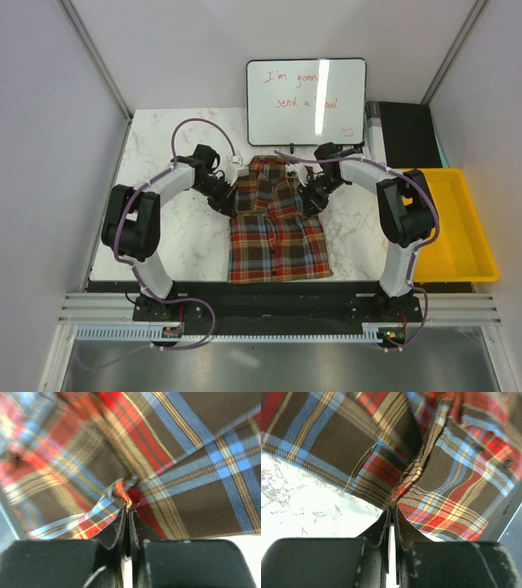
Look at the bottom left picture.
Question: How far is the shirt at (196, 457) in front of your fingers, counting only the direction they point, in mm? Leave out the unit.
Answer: 17

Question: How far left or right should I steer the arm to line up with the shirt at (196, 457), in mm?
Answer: right 53

